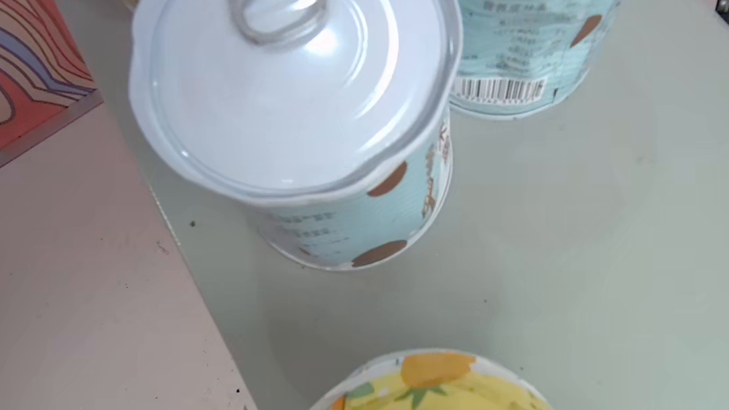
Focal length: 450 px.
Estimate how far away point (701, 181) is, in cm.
15.5
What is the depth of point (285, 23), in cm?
10.4
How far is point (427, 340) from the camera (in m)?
0.145
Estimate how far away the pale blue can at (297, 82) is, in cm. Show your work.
Real size ≈ 7.2 cm
Endpoints: (130, 68), (449, 95)
Size in pixels = √((449 − 130)² + (95 − 68)²) = 320 px
Depth = focal length × real size ÷ size in pixels = 450 × 7.2 ÷ 320 = 10.1 cm
